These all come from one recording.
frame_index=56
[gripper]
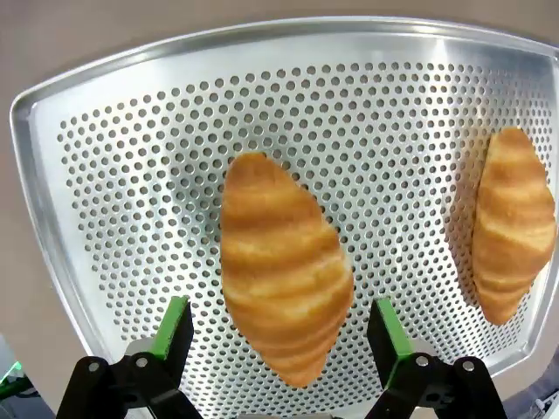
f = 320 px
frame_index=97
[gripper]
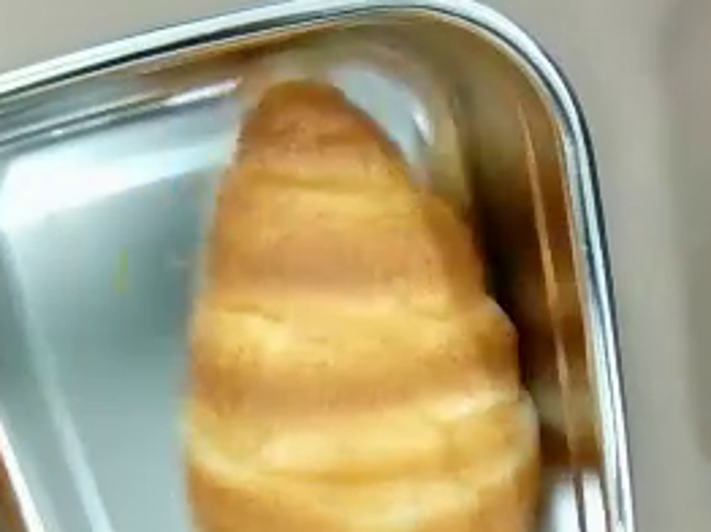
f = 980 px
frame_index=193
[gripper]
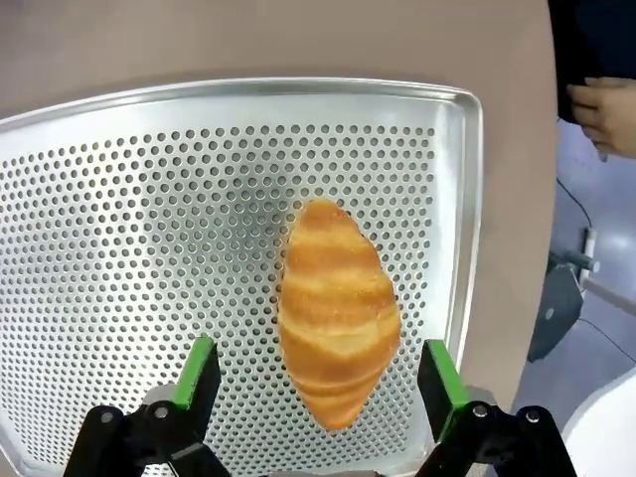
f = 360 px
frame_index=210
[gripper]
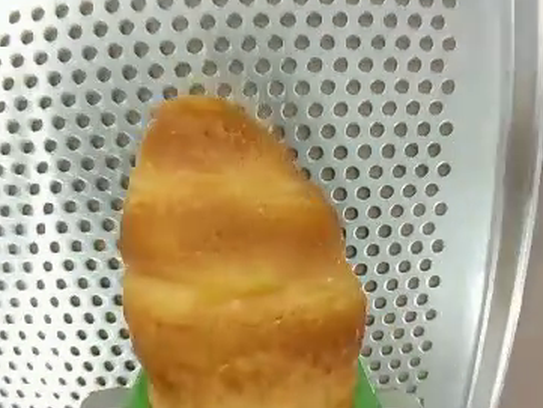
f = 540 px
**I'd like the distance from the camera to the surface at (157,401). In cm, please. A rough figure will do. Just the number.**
10

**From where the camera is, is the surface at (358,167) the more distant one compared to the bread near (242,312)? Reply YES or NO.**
YES

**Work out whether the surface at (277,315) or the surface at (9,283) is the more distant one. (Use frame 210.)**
surface at (9,283)

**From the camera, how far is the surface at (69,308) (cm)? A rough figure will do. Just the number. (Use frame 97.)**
19

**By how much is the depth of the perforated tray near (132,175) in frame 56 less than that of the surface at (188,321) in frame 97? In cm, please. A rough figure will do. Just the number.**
4

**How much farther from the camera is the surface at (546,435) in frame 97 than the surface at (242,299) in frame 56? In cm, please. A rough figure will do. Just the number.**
4

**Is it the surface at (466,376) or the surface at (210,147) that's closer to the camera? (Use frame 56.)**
surface at (466,376)

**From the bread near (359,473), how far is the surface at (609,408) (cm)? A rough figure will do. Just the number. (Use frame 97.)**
4

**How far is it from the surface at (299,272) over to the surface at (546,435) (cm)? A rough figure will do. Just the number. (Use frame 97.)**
6

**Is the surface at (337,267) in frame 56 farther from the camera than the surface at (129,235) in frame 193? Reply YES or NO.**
NO

